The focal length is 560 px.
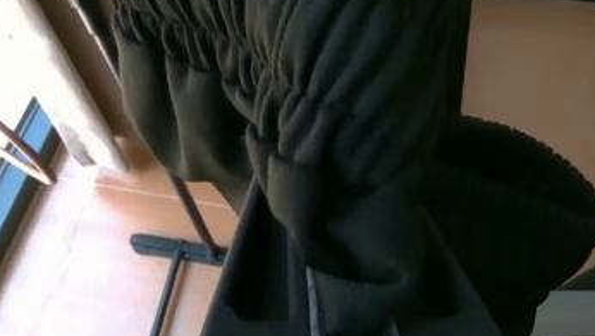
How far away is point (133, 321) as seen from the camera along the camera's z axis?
117.0cm

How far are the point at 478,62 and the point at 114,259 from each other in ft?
3.440

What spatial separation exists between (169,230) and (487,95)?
0.867m

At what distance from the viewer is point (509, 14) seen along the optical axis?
1.574 meters

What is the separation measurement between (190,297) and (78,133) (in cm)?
47.4

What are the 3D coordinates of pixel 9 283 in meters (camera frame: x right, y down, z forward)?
(-0.653, 0.261, 1.243)

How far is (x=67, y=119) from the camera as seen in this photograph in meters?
1.277

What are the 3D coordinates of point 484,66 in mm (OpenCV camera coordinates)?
(493, -269, 1497)

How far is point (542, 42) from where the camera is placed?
1521mm

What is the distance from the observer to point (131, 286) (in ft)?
3.982

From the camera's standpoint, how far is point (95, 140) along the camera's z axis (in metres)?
1.315

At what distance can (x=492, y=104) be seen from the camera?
1439 millimetres

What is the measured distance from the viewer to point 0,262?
1270mm

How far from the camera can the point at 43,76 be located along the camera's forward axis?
1.165 meters

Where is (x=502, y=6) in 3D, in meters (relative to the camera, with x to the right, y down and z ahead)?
(0.578, -0.456, 1.593)
